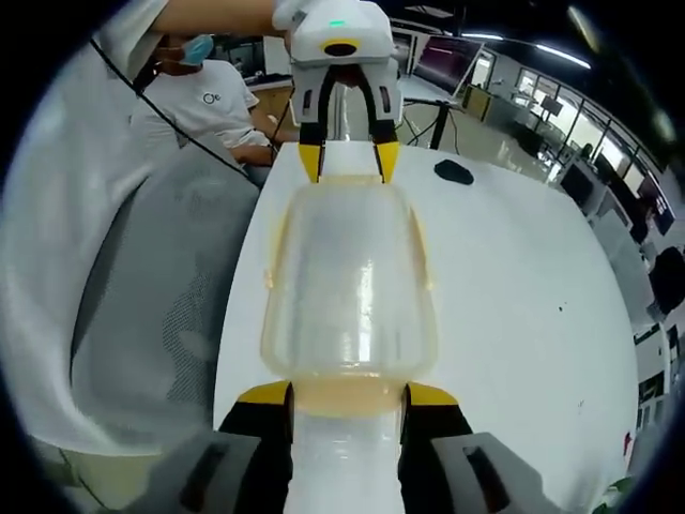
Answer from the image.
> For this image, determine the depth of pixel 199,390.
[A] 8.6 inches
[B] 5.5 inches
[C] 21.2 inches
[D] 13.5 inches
A
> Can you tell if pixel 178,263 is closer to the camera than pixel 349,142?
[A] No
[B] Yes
B
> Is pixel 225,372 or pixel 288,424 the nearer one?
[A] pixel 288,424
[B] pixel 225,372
A
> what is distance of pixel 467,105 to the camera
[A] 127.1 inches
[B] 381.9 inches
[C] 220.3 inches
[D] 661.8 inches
A
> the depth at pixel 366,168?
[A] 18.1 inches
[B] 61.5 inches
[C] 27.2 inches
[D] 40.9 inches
A
